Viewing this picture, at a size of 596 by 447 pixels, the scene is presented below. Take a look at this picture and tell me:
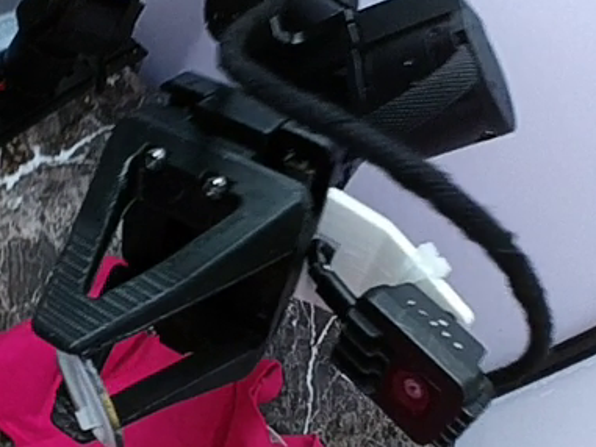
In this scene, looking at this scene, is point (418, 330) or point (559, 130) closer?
point (418, 330)

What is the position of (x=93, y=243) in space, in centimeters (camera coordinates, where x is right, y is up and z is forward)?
(-5.4, -0.5, 13.3)

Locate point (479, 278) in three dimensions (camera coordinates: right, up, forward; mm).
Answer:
(261, -76, 738)

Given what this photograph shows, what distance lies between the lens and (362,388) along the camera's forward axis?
17.3 centimetres

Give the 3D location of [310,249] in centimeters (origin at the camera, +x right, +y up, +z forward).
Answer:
(0.4, -0.9, 18.8)

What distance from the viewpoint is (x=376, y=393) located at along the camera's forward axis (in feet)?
0.559

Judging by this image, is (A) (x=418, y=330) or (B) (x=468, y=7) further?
(B) (x=468, y=7)

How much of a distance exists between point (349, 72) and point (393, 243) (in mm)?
87

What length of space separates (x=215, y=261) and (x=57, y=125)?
412 millimetres

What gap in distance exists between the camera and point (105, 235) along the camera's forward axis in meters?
0.139

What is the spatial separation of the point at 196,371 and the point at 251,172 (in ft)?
0.225

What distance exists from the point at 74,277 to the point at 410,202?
60.5cm

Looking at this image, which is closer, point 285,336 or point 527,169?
point 285,336

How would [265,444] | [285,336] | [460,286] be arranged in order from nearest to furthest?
[265,444] → [285,336] → [460,286]

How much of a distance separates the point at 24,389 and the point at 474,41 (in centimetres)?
31.9

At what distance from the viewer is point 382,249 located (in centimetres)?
18.2

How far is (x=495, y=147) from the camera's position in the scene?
0.632 meters

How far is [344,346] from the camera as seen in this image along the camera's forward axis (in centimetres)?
17.3

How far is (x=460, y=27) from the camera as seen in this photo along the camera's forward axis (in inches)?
7.91

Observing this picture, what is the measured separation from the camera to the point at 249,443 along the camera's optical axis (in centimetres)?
40.8

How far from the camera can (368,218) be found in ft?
0.601

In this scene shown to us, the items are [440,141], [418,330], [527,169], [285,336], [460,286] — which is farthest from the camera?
[460,286]

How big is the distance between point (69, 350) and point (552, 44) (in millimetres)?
605
